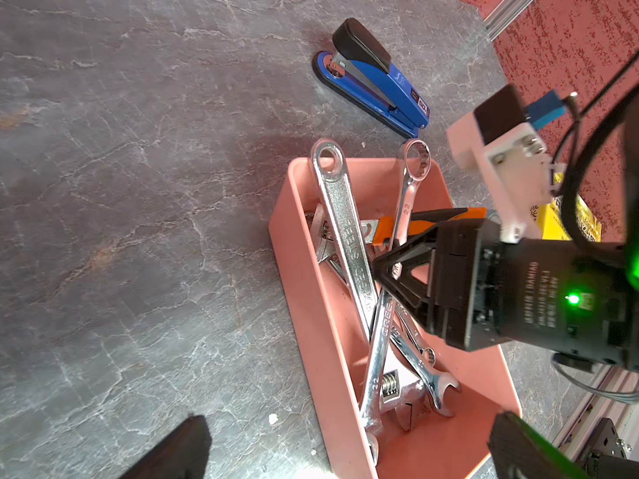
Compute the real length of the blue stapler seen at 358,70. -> About 5.6 inches
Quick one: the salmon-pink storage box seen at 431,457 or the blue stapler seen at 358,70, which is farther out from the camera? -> The blue stapler
